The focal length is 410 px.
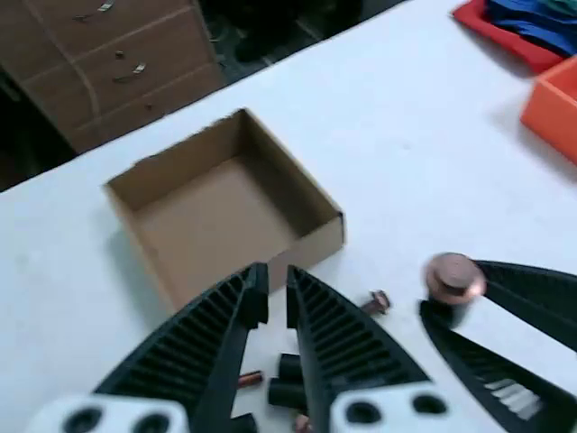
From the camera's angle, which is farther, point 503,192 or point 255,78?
point 255,78

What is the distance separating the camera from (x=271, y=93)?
0.462 meters

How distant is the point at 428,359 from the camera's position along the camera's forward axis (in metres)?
0.297

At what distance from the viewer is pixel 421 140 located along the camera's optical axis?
1.342 ft

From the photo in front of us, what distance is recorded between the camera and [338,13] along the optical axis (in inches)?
63.41

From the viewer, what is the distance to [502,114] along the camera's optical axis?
416 mm

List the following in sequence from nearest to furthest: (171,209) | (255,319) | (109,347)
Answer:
1. (255,319)
2. (109,347)
3. (171,209)

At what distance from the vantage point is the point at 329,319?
4.16 inches

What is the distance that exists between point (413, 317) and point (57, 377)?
279 millimetres

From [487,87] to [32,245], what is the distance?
0.484m

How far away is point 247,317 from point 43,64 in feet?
3.472

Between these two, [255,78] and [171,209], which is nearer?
[171,209]

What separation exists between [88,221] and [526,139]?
42.9 cm

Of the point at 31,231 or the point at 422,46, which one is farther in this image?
the point at 422,46

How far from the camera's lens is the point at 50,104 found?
1.006m

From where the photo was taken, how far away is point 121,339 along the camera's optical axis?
0.327 metres

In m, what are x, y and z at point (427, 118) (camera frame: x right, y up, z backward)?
(0.144, 0.101, -0.423)

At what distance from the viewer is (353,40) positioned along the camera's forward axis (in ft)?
1.634

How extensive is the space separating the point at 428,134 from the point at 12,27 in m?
0.904

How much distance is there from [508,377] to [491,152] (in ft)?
0.979

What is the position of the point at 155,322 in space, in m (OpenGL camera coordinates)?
(-0.108, -0.086, -0.332)

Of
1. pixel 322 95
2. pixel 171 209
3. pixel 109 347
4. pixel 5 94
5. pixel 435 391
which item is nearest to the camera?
pixel 435 391

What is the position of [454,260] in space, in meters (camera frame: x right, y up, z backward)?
(0.062, -0.016, -0.151)
